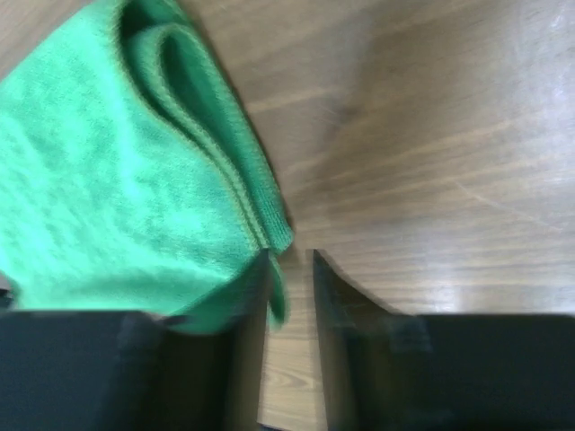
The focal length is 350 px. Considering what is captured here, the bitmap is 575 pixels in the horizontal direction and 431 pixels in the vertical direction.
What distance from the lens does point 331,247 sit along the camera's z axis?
0.18m

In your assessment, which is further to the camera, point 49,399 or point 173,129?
point 173,129

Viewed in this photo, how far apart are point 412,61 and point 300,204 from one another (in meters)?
0.08

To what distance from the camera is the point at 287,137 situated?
6.09 inches

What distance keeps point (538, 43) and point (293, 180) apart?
4.03 inches

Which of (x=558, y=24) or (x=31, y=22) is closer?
(x=558, y=24)

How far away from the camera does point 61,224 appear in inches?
9.53

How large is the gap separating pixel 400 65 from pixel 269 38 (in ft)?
0.17

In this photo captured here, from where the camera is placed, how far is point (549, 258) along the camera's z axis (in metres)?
0.14

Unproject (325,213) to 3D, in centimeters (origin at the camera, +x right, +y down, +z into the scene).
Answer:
(1.9, 0.3, 17.0)

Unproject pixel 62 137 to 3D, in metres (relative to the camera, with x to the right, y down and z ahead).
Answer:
(-0.127, -0.038, 0.196)

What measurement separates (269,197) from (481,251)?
3.83 inches

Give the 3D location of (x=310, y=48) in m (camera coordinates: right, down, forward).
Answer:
(0.009, -0.060, 0.134)

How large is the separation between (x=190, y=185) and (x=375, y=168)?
0.09m

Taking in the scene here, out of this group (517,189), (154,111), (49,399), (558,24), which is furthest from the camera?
(154,111)

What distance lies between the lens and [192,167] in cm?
16.3

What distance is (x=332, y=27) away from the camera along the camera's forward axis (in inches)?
5.01

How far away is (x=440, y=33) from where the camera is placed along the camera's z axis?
4.56 inches

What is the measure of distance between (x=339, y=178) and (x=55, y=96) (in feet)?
0.50

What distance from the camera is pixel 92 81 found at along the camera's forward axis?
0.536 feet

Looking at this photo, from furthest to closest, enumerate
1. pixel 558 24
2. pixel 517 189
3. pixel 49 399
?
pixel 517 189
pixel 558 24
pixel 49 399

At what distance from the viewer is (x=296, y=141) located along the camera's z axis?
0.508 ft

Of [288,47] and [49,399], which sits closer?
[49,399]
